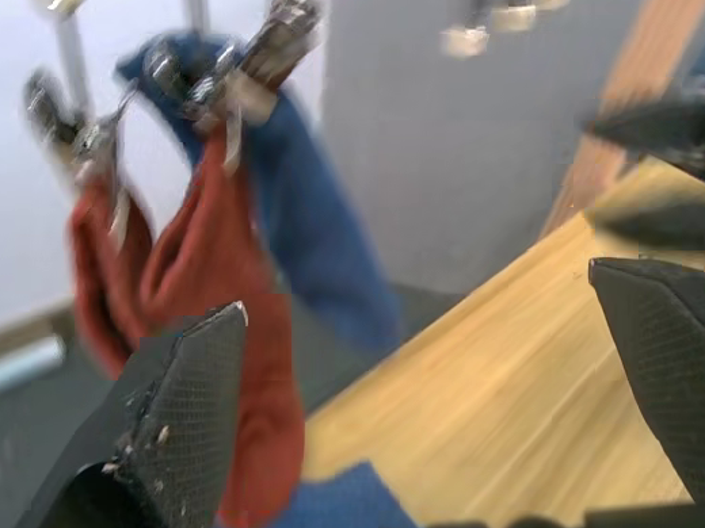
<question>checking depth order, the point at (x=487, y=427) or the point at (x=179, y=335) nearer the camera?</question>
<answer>The point at (x=179, y=335).</answer>
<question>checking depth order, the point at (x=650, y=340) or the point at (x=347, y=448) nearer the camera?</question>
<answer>The point at (x=650, y=340).</answer>
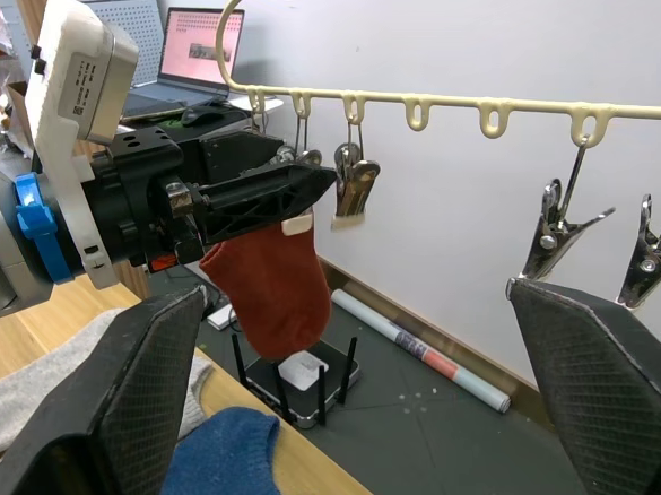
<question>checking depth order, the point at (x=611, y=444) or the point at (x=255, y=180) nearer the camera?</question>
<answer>The point at (x=611, y=444).</answer>
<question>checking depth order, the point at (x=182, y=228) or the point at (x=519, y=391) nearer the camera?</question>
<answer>The point at (x=182, y=228).</answer>
